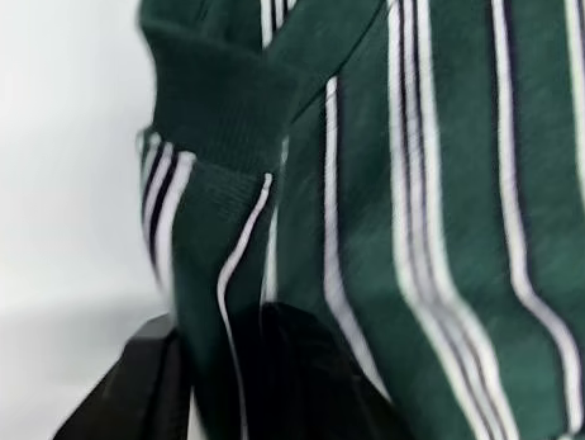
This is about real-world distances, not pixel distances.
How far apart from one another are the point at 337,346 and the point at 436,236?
4.2 centimetres

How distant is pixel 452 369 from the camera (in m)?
0.097

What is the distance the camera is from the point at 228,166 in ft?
0.309

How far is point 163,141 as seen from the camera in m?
0.094

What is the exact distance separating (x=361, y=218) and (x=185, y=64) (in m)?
0.057

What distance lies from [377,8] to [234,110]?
4.3 centimetres

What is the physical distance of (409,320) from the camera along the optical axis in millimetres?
97

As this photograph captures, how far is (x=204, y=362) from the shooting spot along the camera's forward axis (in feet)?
0.265

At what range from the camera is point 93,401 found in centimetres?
5.7

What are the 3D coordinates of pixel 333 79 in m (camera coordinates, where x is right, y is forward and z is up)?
(0.010, 0.102, 0.034)

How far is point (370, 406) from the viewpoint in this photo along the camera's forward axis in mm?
60

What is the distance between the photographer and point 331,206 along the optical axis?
0.098 m

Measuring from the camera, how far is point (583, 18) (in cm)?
10.8

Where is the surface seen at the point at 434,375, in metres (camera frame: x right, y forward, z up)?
(0.035, 0.096, -0.039)

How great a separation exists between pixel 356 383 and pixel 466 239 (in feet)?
0.176

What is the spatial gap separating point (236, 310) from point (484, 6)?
0.308 ft

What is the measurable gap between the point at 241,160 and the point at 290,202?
1.6cm

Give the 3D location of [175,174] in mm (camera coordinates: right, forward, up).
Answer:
(-28, 92, 11)
